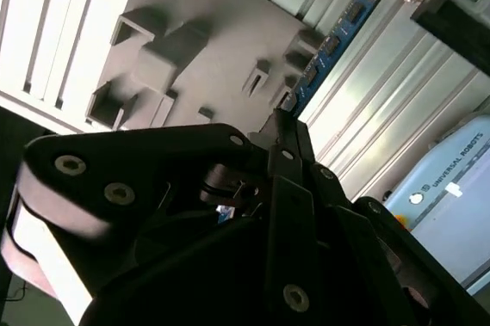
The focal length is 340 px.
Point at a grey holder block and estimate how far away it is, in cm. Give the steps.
Pixel: (146, 21)
Edge pixels: (114, 27), (166, 21)
Apparent size = √((166 - 114)² + (27 - 21)²) = 52 px
True size ≈ 5.5 cm
Distance from the camera = focal length · true size / apparent size = 340 · 5.5 / 52 = 36.0 cm
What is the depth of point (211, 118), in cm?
40.7
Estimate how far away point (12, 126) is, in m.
1.370
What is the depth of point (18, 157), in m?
1.444
